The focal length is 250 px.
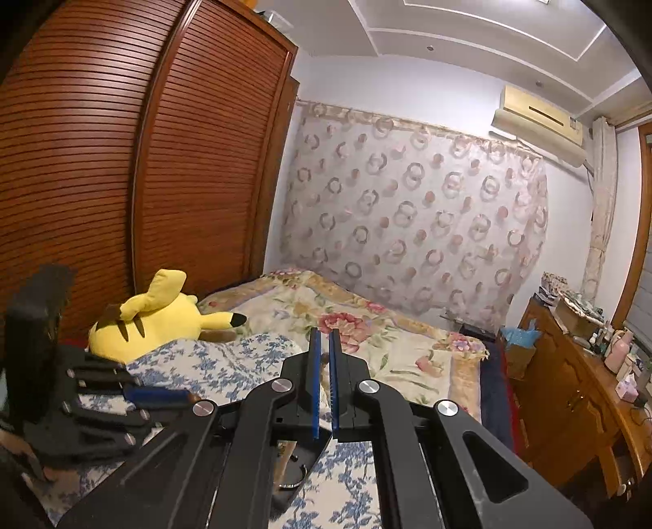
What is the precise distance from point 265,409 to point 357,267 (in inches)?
85.01

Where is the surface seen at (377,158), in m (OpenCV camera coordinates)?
(0.441, -0.971, 1.908)

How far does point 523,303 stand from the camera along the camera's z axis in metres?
1.66

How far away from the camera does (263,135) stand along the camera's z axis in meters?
1.16

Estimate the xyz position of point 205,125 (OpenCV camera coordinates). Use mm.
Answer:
(-493, -618, 816)

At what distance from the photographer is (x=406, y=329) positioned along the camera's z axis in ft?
4.18

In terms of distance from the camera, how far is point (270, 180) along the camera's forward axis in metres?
2.05

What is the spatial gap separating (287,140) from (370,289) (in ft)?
5.24

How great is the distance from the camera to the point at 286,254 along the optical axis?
2454 millimetres

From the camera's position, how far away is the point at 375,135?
1.86 metres

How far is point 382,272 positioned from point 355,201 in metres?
0.65

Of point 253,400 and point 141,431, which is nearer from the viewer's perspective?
point 253,400

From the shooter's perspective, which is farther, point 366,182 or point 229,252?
point 366,182

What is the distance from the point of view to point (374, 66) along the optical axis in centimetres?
168.7

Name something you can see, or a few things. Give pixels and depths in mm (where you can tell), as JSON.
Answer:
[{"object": "thin beige strand", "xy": [324, 366]}, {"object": "wooden wardrobe", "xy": [102, 162]}, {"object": "black box", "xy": [302, 459], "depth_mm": 290}]

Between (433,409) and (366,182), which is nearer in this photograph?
(433,409)

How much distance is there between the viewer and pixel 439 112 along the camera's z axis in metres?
1.61

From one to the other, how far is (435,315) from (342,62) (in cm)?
254.9
